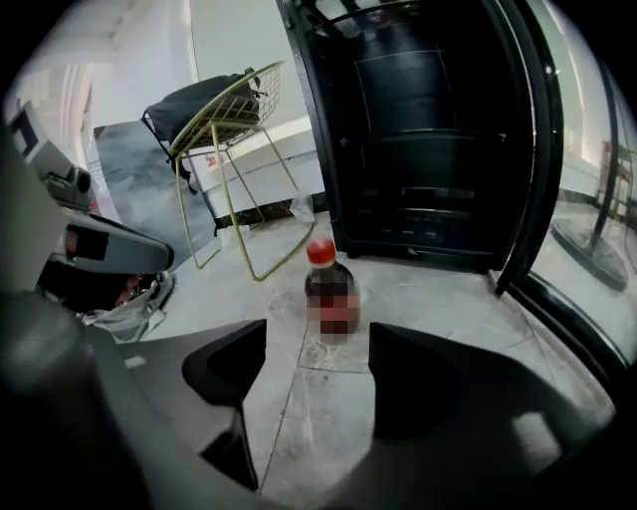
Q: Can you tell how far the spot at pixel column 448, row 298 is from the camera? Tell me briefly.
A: The spot at pixel column 448, row 298 has a depth from the camera of 21.6 centimetres.
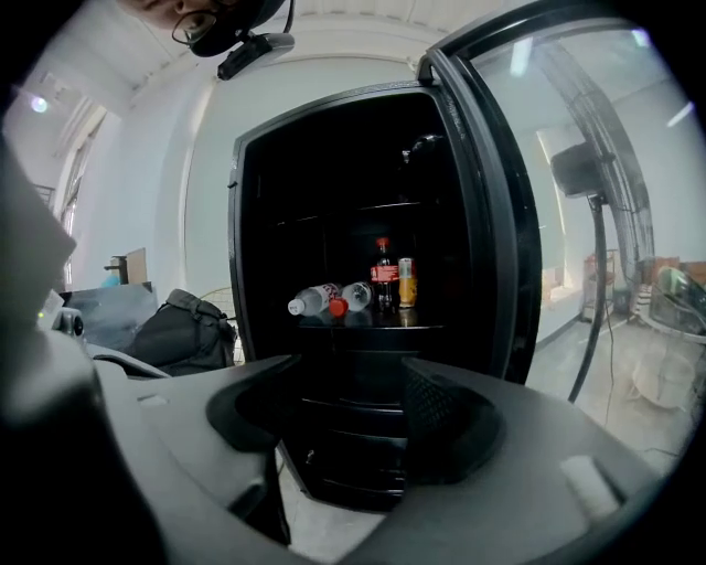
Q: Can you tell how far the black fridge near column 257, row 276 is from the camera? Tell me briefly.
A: The black fridge near column 257, row 276 has a depth from the camera of 27.5 centimetres.
